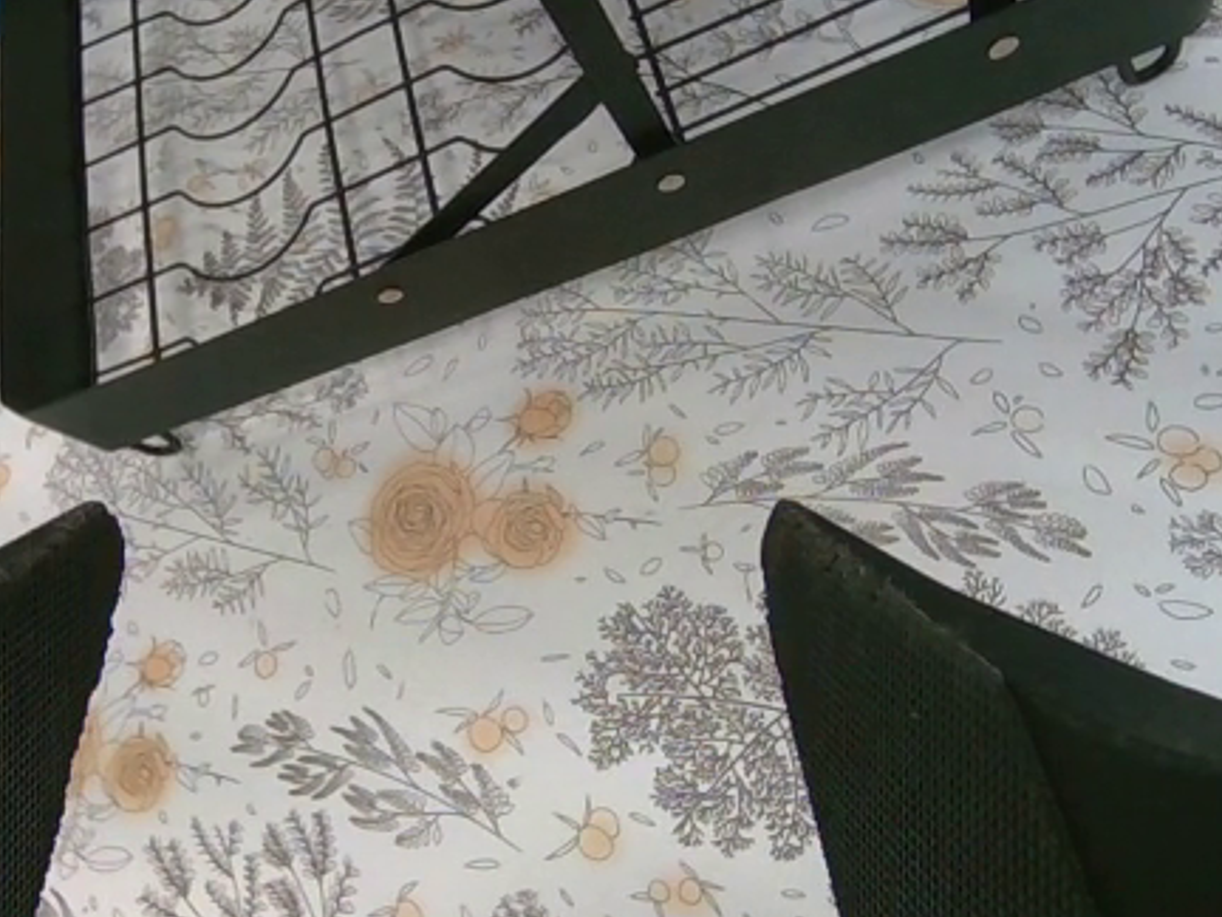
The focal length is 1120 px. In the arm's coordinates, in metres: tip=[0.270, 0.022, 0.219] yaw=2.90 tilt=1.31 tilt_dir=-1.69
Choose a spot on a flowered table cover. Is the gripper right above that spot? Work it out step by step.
Flowered table cover: pixel (437, 774)
Going straight down, the gripper lands at: (748, 710)
Offset right in the image ≈ -0.100 m
Offset up in the image ≈ -0.014 m
Image right, in the arm's axes = (cos(yaw), sin(yaw)) = (cos(2.90), sin(2.90)) = (-0.971, 0.239)
Image up, in the arm's axes = (-sin(yaw), cos(yaw)) = (-0.239, -0.971)
Move = offset right · image right + offset up · image up = -0.100 · (-0.971, 0.239) + (-0.014) · (-0.239, -0.971) = (0.100, -0.010) m
Goal = tip + move = (0.270, 0.022) + (0.100, -0.010) = (0.370, 0.012) m
Distance to move = √(0.100² + (-0.010)²) = 0.100 m
Lined up (within 0.02 m)? 0.100 ≥ 0.02, so no
